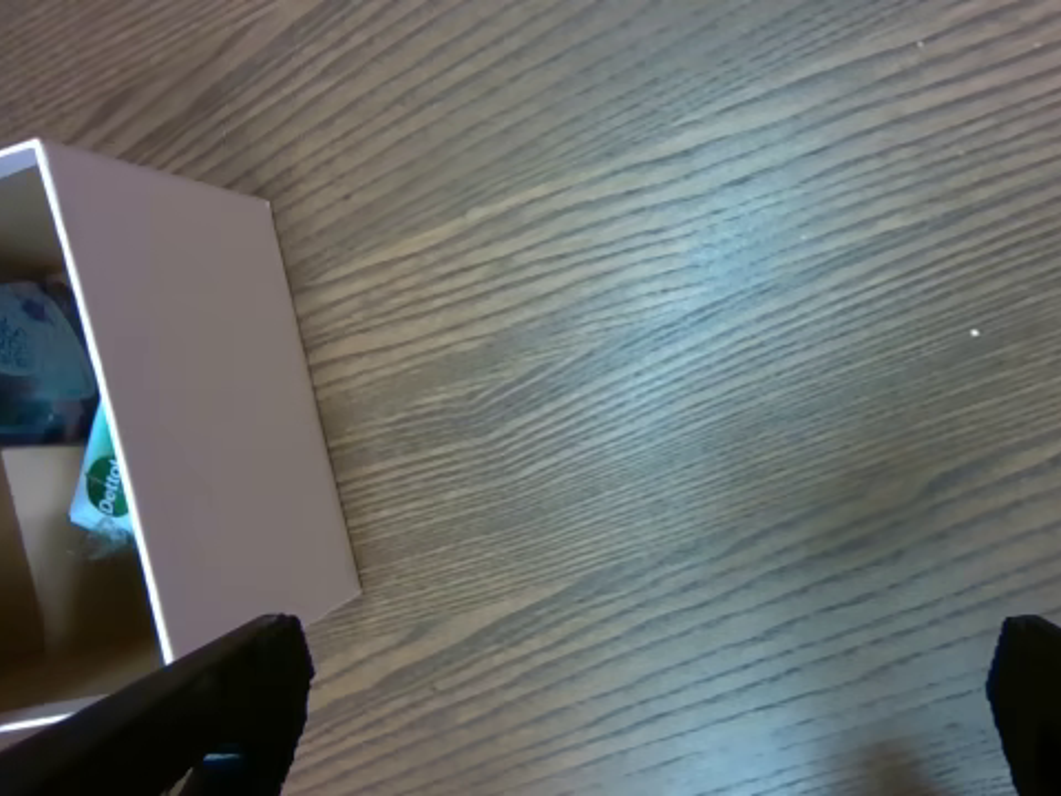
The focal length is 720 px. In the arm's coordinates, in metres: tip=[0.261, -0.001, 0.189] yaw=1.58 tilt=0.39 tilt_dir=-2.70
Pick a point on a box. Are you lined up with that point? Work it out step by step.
Box: at (62, 622)
Spot straight below the gripper: (726, 445)
Offset right in the picture ≈ -0.335 m
Offset up in the picture ≈ -0.101 m
Picture right, in the arm's axes = (cos(yaw), sin(yaw)) = (cos(1.58), sin(1.58)) = (-0.009, 1.000)
Picture up, in the arm's axes = (-sin(yaw), cos(yaw)) = (-1.000, -0.009)
Move = offset right × picture right + offset up × picture up = -0.335 × (-0.009, 1.000) + (-0.101) × (-1.000, -0.009) = (0.104, -0.334) m
Target = tip + move = (0.261, -0.001) + (0.104, -0.334) = (0.365, -0.335) m
Length of the move = √(0.104² + (-0.334)²) = 0.350 m
Lined up (within 0.02 m)? 0.350 ≥ 0.02, so no
